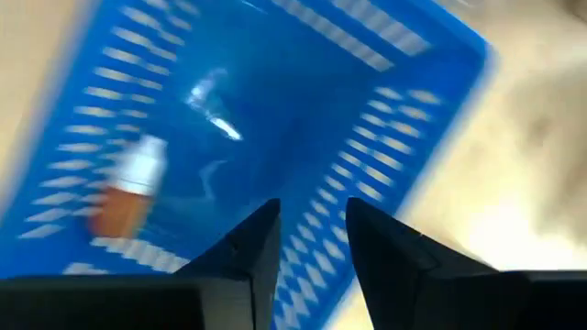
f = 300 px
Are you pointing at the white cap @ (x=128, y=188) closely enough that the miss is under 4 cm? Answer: No
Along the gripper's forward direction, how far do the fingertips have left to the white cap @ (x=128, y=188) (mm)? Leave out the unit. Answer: 33
